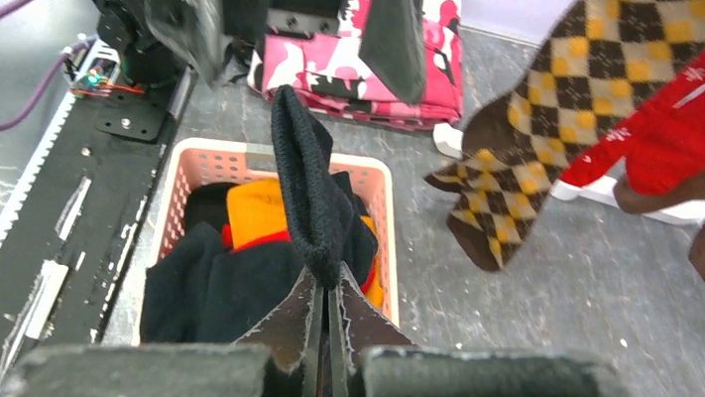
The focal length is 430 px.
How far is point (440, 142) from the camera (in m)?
0.546
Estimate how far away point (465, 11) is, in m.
0.738
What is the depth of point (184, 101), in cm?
52.6
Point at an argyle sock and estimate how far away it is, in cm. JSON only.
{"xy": [630, 33], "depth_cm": 25.2}
